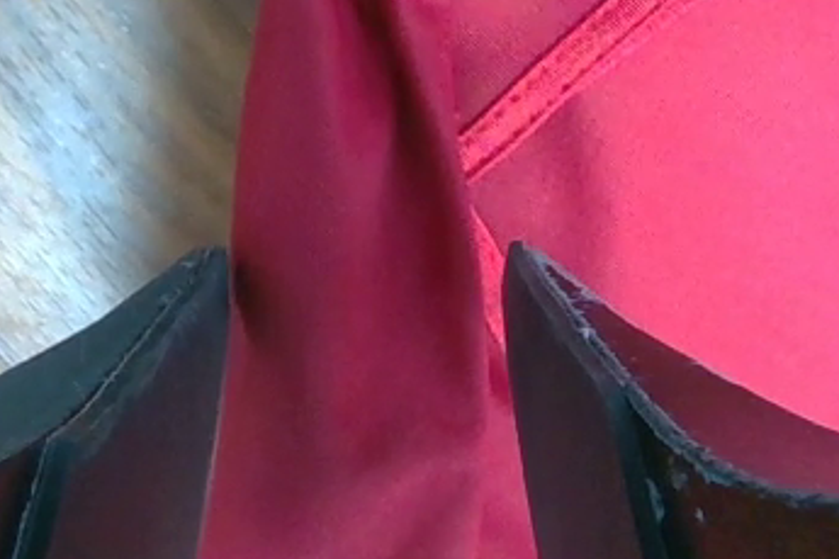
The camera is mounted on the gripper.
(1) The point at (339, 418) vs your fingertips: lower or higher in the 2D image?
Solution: lower
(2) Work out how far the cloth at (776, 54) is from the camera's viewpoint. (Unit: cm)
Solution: around 18 centimeters
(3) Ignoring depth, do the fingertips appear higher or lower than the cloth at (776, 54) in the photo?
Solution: lower
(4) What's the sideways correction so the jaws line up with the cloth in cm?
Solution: right 8 centimeters
